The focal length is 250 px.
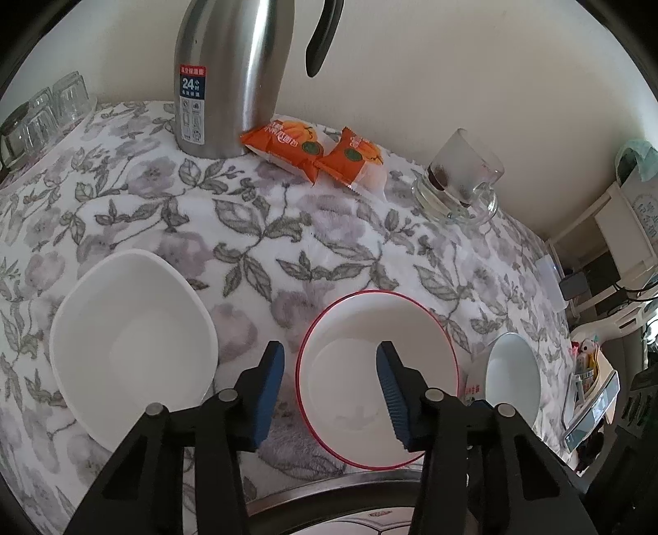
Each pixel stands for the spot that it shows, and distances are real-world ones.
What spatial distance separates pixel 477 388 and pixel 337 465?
0.432 ft

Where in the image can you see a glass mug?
(460, 173)

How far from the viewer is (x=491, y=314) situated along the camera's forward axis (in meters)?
0.273

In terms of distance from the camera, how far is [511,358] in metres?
0.211

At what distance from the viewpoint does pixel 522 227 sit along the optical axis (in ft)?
1.394

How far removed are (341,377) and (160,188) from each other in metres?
0.257

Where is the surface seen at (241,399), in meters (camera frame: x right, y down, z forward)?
(-0.029, 0.039, 0.075)

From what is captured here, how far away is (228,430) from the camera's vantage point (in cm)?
6.2

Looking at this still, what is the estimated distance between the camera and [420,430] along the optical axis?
0.065m

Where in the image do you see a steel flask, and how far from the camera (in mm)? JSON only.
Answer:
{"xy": [230, 78], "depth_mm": 168}

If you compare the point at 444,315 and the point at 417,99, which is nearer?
the point at 444,315

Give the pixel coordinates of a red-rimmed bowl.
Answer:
[372, 379]

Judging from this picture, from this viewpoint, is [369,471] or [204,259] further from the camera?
[204,259]

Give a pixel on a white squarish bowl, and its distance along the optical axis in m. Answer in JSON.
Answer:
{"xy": [131, 345], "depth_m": 0.148}

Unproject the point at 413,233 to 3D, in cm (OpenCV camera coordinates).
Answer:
(10.0, -5.9, 28.1)

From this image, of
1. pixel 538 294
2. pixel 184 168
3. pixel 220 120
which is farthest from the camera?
pixel 538 294

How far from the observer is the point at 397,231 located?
0.275 metres

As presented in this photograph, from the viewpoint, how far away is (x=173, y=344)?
16.1 cm

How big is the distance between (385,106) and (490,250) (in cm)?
27.7

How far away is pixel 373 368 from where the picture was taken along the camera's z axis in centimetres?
20.2

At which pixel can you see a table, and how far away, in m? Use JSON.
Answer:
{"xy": [287, 230], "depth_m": 0.231}

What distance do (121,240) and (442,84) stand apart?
45.9cm
